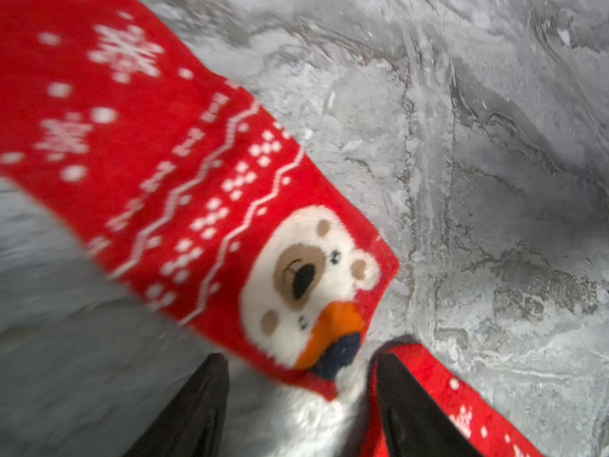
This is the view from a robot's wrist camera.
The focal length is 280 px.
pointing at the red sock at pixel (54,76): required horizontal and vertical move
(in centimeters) Left: 8.9 centimeters, up: 8.4 centimeters.
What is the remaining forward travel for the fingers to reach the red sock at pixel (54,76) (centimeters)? 4.6 centimeters.
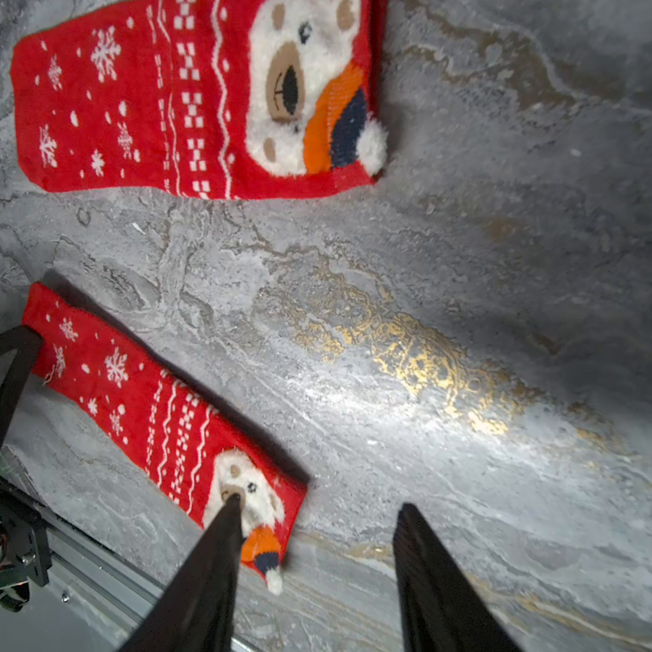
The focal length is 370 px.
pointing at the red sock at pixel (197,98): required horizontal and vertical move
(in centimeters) Left: 5.6 centimeters, up: 9.8 centimeters.
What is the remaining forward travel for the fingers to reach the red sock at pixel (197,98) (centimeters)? 11.9 centimeters.
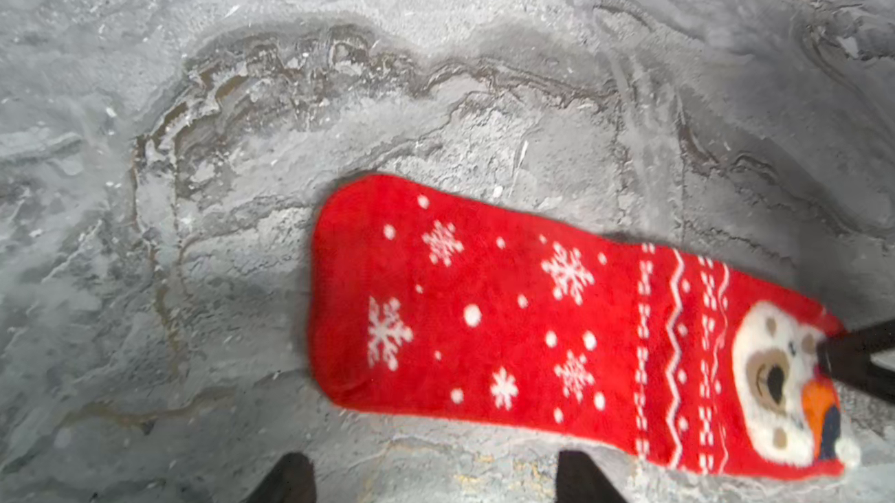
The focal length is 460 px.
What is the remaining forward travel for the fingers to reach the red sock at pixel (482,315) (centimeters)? 8.3 centimeters.
